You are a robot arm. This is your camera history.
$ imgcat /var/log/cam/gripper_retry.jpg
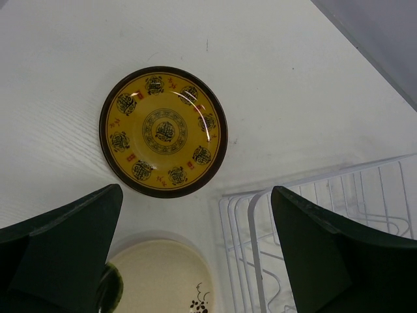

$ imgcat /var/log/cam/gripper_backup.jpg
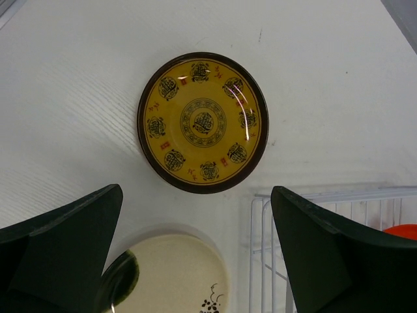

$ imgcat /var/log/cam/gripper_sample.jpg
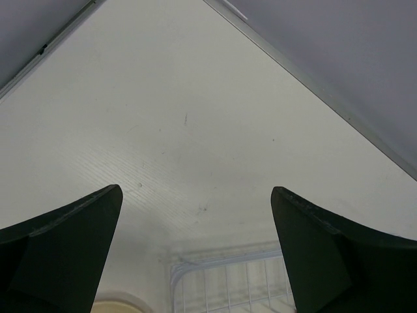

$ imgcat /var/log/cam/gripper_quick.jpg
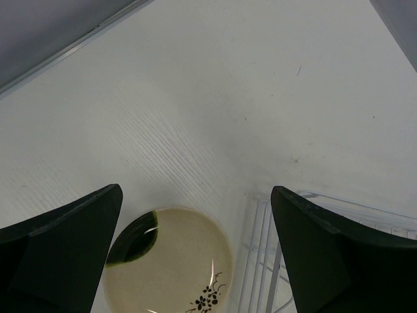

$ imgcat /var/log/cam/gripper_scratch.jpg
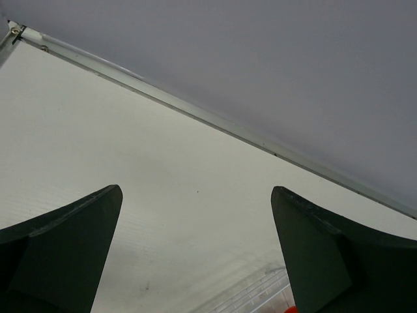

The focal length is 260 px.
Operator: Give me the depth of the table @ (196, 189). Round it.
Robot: 0.42 meters.
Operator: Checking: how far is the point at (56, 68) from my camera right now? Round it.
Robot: 0.39 meters.
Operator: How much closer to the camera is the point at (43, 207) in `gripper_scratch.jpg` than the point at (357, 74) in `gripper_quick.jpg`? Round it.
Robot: 0.07 meters.
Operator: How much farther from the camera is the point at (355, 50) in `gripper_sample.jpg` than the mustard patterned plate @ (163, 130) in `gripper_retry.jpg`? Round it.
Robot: 0.09 meters.
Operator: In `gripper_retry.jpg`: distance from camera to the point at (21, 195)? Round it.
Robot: 0.24 meters.
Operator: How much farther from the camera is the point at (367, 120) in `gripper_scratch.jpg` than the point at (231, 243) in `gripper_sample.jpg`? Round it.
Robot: 0.06 meters.
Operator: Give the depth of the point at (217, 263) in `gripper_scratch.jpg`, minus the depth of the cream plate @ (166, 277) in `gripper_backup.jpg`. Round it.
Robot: 0.12 meters.
